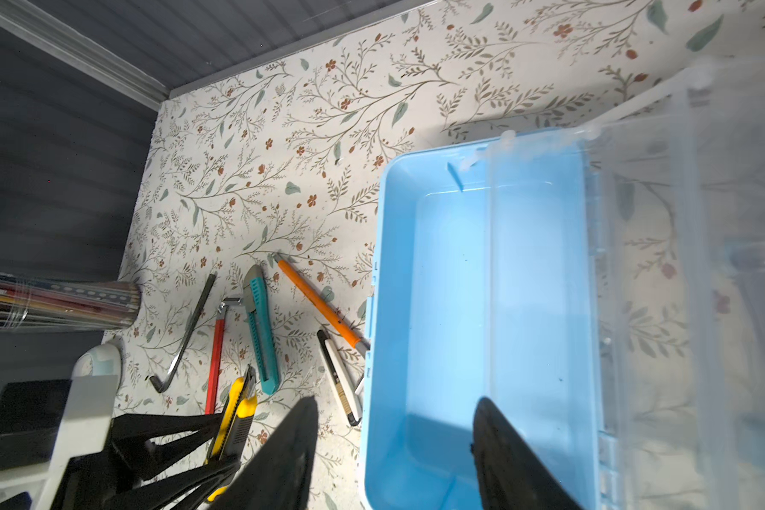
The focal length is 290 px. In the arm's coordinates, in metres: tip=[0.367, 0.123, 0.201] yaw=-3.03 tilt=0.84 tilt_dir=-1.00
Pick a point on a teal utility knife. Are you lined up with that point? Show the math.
Teal utility knife: at (254, 291)
Spot straight below the gripper: (483, 362)
Error right in the image ≈ -0.294 m
Error up in the image ≈ 0.075 m
Image right, in the arm's axes = (cos(yaw), sin(yaw)) = (cos(-3.03), sin(-3.03)) = (-0.994, -0.111)
Image up, in the arm's axes = (-sin(yaw), cos(yaw)) = (0.111, -0.994)
Move = error right × image right + error up × image up = -0.294 × (-0.994, -0.111) + 0.075 × (0.111, -0.994) = (0.301, -0.042) m
Target = tip + move = (0.367, 0.123) + (0.301, -0.042) = (0.668, 0.081) m
Length of the move = √(0.301² + (-0.042)²) = 0.304 m
Lined up (within 0.02 m)? 0.304 ≥ 0.02, so no
